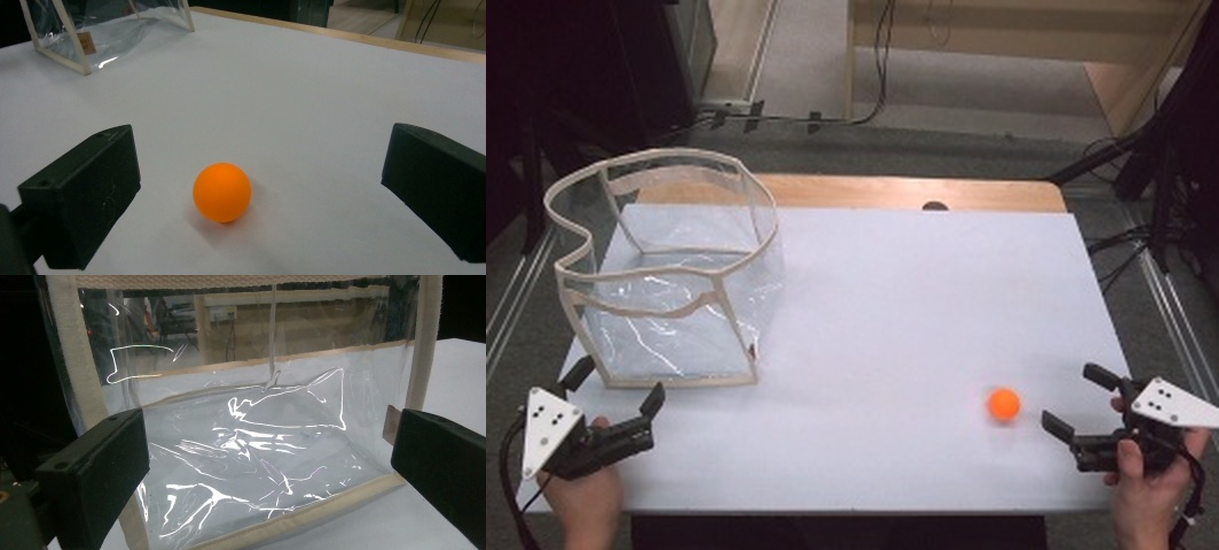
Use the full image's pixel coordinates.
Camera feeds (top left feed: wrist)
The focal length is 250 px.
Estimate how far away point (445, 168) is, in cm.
6.7
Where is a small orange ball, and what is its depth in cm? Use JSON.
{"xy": [222, 192], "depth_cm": 15.9}
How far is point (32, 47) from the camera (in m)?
0.50
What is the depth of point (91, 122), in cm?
28.3
